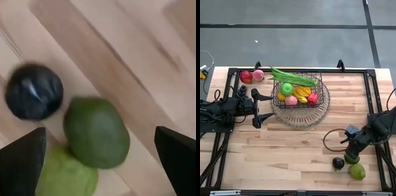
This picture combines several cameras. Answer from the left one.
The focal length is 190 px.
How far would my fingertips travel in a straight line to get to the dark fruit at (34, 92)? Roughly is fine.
about 0.10 m
